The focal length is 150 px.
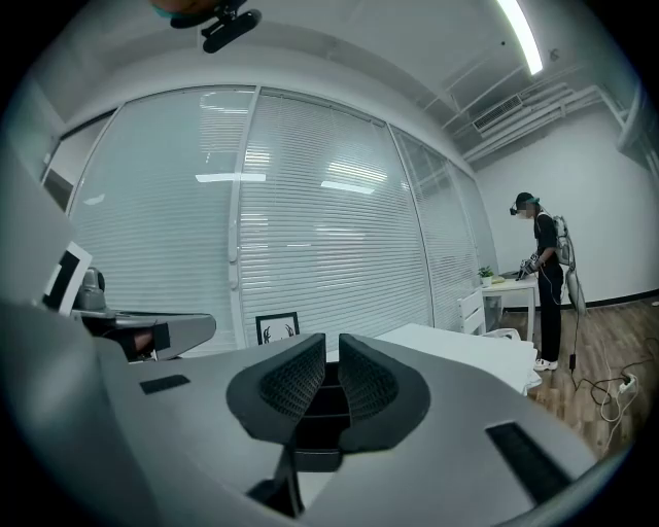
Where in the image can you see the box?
(312, 405)

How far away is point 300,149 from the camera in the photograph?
74.7 centimetres

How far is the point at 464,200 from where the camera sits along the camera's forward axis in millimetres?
1478

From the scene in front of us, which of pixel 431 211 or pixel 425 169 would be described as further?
pixel 425 169

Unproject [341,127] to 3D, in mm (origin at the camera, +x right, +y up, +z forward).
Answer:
(77, 940, 901)

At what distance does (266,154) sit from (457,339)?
4.013ft

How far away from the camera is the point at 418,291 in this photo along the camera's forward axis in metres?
0.877

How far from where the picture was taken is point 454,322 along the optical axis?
100.0cm

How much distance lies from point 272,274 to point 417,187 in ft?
3.953

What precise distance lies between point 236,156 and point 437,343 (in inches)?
48.45

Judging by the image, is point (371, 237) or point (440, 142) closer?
point (371, 237)

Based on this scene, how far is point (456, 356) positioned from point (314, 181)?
95.7 centimetres

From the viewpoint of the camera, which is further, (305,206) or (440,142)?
(440,142)

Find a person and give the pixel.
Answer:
(543, 276)

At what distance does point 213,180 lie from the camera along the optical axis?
559 millimetres

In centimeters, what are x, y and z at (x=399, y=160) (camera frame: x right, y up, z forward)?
(54.4, 79.4, 105.3)

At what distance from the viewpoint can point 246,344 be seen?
0.500 metres

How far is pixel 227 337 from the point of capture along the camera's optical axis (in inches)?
19.60

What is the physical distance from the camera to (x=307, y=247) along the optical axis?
67.4 centimetres
